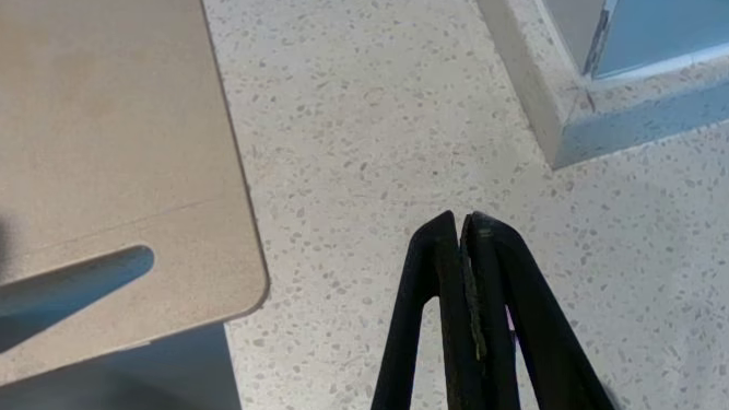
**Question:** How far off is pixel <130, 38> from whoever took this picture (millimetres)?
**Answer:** roughly 382 millimetres

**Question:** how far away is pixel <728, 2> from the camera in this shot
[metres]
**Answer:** roughly 0.276 metres

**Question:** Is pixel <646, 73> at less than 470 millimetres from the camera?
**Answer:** yes

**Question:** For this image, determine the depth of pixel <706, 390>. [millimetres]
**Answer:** roughly 280 millimetres

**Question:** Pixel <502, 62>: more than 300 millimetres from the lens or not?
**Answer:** yes

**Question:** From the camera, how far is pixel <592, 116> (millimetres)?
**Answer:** roughly 297 millimetres

